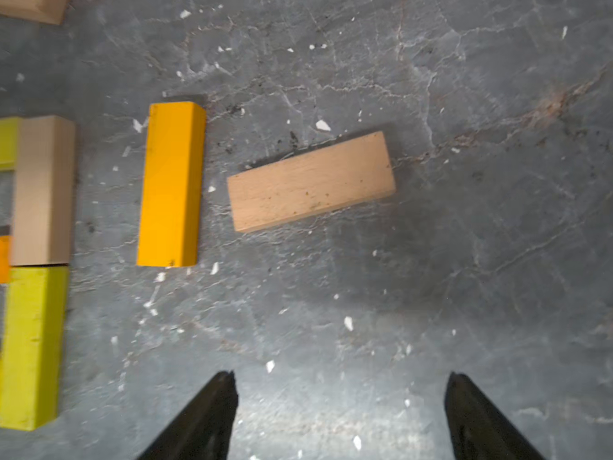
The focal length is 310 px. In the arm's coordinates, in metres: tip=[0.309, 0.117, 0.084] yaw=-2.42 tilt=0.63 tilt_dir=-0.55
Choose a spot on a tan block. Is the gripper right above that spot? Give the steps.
Tan block: pixel (311, 182)
Where the gripper would land: (375, 332)
Gap right in the picture ~ -0.033 m
Gap up in the picture ~ 0.074 m
Picture right, in the arm's axes = (cos(yaw), sin(yaw)) = (cos(-2.42), sin(-2.42)) = (-0.751, -0.661)
Picture up, in the arm's axes = (-sin(yaw), cos(yaw)) = (0.661, -0.751)
Move = gap right * picture right + gap up * picture up = -0.033 * (-0.751, -0.661) + 0.074 * (0.661, -0.751) = (0.074, -0.034) m
Target = tip + move = (0.309, 0.117) + (0.074, -0.034) = (0.383, 0.083) m
Length of the move = sqrt(0.074**2 + (-0.034)**2) = 0.081 m
Lined up (within 0.02 m)? 0.081 >= 0.02, so no
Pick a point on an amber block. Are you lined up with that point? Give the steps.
Amber block: pixel (170, 183)
Where the gripper would land: (375, 332)
Gap right in the picture ~ -0.117 m
Gap up in the picture ~ 0.075 m
Picture right, in the arm's axes = (cos(yaw), sin(yaw)) = (cos(-2.42), sin(-2.42)) = (-0.751, -0.661)
Picture up, in the arm's axes = (-sin(yaw), cos(yaw)) = (0.661, -0.751)
Move = gap right * picture right + gap up * picture up = -0.117 * (-0.751, -0.661) + 0.075 * (0.661, -0.751) = (0.137, 0.021) m
Target = tip + move = (0.309, 0.117) + (0.137, 0.021) = (0.446, 0.138) m
Length of the move = sqrt(0.137**2 + 0.021**2) = 0.139 m
Lined up (within 0.02 m)? 0.139 >= 0.02, so no
